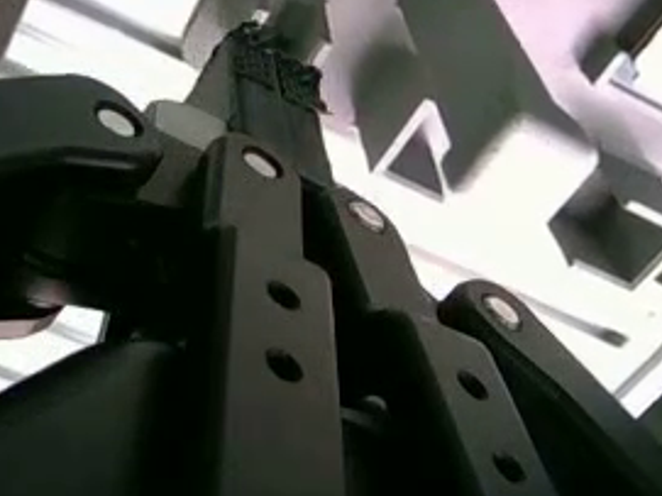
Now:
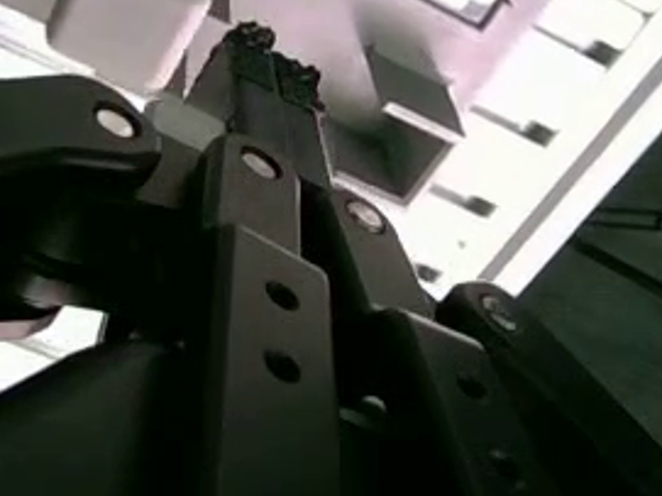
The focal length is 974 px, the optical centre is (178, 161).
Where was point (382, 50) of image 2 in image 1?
[607, 147]
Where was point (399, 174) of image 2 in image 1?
[622, 259]
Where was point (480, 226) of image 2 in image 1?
out of view
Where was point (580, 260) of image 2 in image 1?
hidden
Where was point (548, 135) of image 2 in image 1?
out of view
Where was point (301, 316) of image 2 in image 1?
on the gripper
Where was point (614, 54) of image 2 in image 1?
out of view
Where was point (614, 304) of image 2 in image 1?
out of view
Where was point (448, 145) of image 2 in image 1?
out of view
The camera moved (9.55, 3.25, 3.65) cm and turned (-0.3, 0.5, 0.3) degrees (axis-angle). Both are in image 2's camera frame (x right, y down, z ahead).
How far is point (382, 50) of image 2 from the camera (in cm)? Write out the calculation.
Same point in image 1: (607, 147)
Lens distortion: small
With the camera's turn undone = (607, 147) rotated by (0.3, -0.5, -0.3) degrees = (597, 140)
Disparity in x = 597 - 382 = 215 px
Pixels from centre = 597 - 178 = 419 px
Depth = (focal length * move right - pixels from centre * move ahead) / disparity = (974 * 9.55 - 419 * 3.65) / 215 = (9301.7 - 1529.35) / 215 = 7772.35 / 215 = 36.2 cm
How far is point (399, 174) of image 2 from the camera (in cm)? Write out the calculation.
Same point in image 1: (622, 259)
Lens distortion: small
With the camera's turn undone = (622, 259) rotated by (0.3, -0.5, -0.3) degrees = (612, 251)
Disparity in x = 612 - 399 = 213 px
Pixels from centre = 612 - 178 = 434 px
Depth = (focal length * move right - pixels from centre * move ahead) / disparity = (974 * 9.55 - 434 * 3.65) / 213 = (9301.7 - 1584.1) / 213 = 7717.6 / 213 = 36.2 cm
